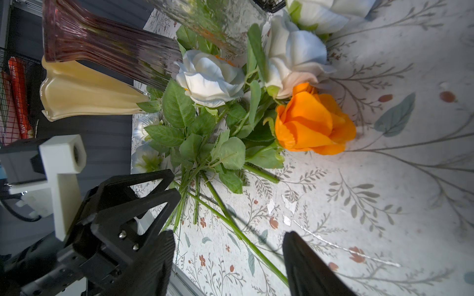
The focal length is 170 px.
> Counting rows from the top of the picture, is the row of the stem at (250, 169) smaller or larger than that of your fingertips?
smaller
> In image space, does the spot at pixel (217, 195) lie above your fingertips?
yes
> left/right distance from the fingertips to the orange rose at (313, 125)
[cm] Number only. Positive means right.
6.4
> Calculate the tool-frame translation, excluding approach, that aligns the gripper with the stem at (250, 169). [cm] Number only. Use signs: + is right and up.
2.7, -4.0
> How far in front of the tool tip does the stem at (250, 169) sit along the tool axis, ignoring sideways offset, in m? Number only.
0.126
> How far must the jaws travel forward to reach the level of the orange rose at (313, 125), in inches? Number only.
2.3
